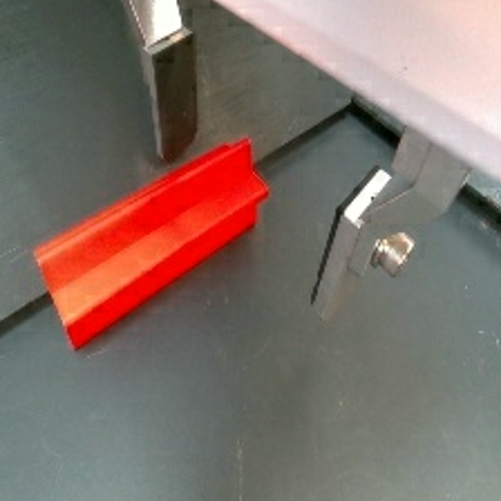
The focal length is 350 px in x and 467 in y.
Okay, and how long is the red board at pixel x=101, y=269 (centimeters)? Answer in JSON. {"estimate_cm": 10.1}
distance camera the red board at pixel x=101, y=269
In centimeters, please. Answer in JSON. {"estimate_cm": 14.2}
